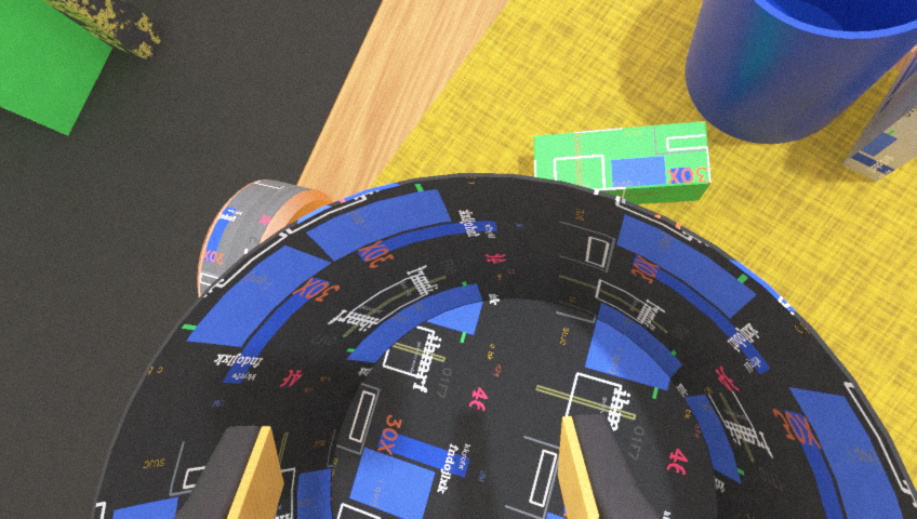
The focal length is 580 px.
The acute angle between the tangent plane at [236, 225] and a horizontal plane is 17°.
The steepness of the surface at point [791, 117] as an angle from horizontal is 89°.
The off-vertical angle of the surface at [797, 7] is 89°.
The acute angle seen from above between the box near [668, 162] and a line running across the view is 0°.
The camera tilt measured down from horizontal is 74°.
